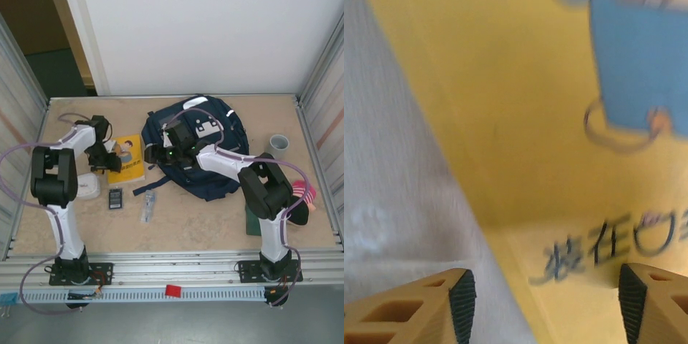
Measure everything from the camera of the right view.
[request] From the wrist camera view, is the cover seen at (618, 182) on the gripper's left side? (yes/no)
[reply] no
